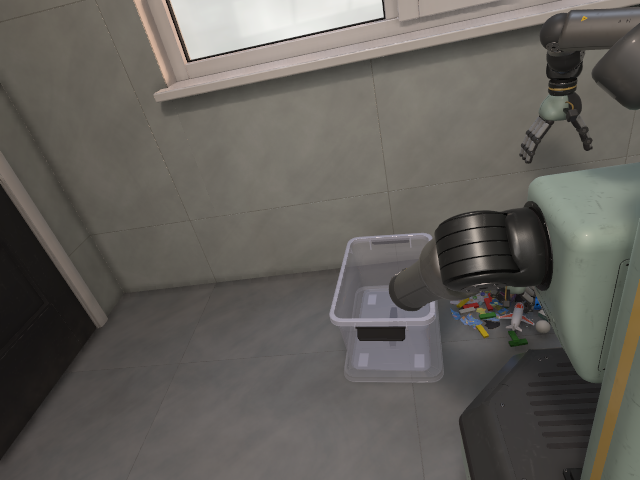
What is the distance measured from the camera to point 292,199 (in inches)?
63.17

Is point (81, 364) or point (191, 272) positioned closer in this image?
point (81, 364)

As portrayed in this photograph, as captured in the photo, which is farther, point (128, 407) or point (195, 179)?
point (195, 179)

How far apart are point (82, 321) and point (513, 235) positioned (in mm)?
1678

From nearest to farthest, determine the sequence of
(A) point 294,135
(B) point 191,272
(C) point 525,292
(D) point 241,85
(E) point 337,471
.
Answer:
(E) point 337,471 < (C) point 525,292 < (D) point 241,85 < (A) point 294,135 < (B) point 191,272

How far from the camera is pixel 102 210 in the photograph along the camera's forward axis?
1.704 m

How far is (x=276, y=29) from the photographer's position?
9.465 ft

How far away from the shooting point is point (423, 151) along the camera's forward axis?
1458mm

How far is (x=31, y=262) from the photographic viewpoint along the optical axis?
1480 mm

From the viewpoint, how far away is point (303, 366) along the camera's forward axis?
4.452ft

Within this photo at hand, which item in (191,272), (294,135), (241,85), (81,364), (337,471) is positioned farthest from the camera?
(191,272)

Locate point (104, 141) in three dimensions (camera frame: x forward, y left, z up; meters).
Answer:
(1.536, 0.792, 0.362)

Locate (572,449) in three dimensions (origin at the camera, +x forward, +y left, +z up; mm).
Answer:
(738, -446, -370)

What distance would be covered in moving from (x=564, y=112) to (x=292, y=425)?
1.071 metres

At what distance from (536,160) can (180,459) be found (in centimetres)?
146.8

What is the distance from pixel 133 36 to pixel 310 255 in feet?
3.253

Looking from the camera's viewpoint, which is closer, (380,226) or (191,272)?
(380,226)

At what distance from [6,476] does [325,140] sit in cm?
143.2

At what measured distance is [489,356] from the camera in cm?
124.2

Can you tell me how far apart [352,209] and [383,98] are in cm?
42.7

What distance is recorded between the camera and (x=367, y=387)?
1.239 m

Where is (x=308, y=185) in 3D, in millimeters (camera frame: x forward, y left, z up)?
(1566, 43, 204)

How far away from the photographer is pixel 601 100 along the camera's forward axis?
1.320 m
